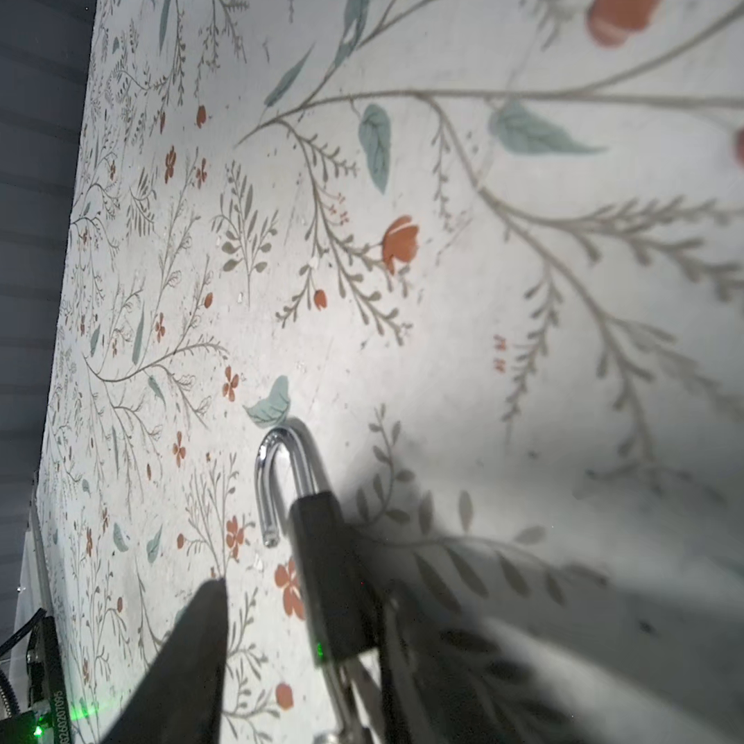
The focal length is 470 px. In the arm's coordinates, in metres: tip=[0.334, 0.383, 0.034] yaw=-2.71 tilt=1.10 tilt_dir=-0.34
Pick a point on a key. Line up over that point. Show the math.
Key: pixel (347, 688)
Going straight down, the gripper lands at: (342, 596)
Offset right in the picture ≈ -0.005 m
Offset up in the picture ≈ -0.020 m
Picture right, in the arm's axes = (cos(yaw), sin(yaw)) = (cos(-2.71), sin(-2.71)) = (-0.908, -0.418)
Picture up, in the arm's axes = (-sin(yaw), cos(yaw)) = (0.418, -0.908)
Move = offset right * picture right + offset up * picture up = -0.005 * (-0.908, -0.418) + (-0.020) * (0.418, -0.908) = (-0.004, 0.020) m
Goal = tip + move = (0.334, 0.383) + (-0.004, 0.020) = (0.330, 0.403) m
Distance to move = sqrt((-0.004)^2 + 0.020^2) = 0.02040 m
Lined up before moving (within 0.02 m)? 0.02040 >= 0.02, so no
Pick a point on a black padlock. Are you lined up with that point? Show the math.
Black padlock: pixel (329, 583)
Going straight down, the gripper lands at: (342, 596)
Offset right in the picture ≈ -0.003 m
Offset up in the picture ≈ 0.003 m
Picture right, in the arm's axes = (cos(yaw), sin(yaw)) = (cos(-2.71), sin(-2.71)) = (-0.908, -0.418)
Picture up, in the arm's axes = (-sin(yaw), cos(yaw)) = (0.418, -0.908)
Move = offset right * picture right + offset up * picture up = -0.003 * (-0.908, -0.418) + 0.003 * (0.418, -0.908) = (0.004, -0.001) m
Goal = tip + move = (0.334, 0.383) + (0.004, -0.001) = (0.338, 0.382) m
Distance to move = sqrt(0.004^2 + (-0.001)^2) = 0.004 m
Lined up (within 0.02 m)? 0.004 < 0.02, so yes
